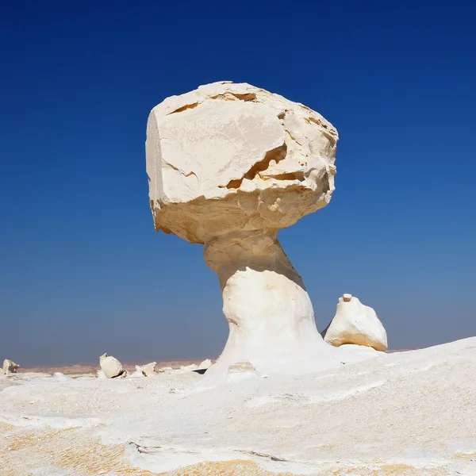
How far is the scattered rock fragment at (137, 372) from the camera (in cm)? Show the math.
Opposite edges: (130, 374), (147, 374)
True span ~ 36.6 cm
Span in pixels = 147 - 130 = 17 px
Focal length ~ 570 px
Distance from the camera = focal length * true span / span in pixels = 570 * 36.6 / 17 = 1227.2 cm
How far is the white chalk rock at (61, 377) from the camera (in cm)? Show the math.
Opposite edges: (52, 375), (70, 379)
True span ~ 34.9 cm
Span in pixels = sqrt((70 - 52)**2 + (379 - 375)**2) = 18 px
Distance from the camera = focal length * true span / span in pixels = 570 * 34.9 / 18 = 1105.2 cm
